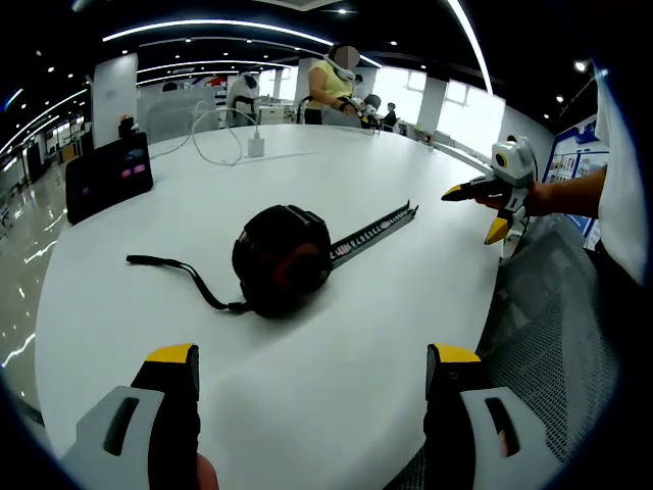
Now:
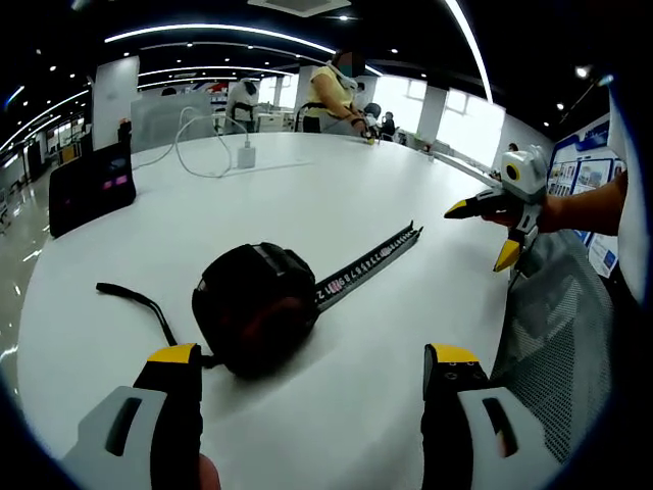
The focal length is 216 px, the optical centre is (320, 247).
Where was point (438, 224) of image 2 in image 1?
[435, 205]
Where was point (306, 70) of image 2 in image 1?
[305, 63]
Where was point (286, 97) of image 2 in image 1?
[285, 89]
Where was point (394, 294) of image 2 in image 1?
[394, 259]
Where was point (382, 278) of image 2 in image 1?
[382, 246]
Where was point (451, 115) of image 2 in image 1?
[451, 107]
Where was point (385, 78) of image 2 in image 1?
[384, 69]
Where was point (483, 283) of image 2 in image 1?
[478, 258]
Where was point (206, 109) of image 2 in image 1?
[211, 103]
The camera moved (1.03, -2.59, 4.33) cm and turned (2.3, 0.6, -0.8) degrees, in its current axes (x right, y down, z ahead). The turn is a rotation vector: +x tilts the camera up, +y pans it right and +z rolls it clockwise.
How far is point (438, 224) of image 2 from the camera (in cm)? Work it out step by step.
In image 1: (435, 205)
Lens distortion: too large to triangulate
Estimated depth ≈ 42.8 cm
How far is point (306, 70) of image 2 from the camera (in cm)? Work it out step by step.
In image 1: (305, 63)
Lens distortion: too large to triangulate
Estimated depth ≈ 475.3 cm
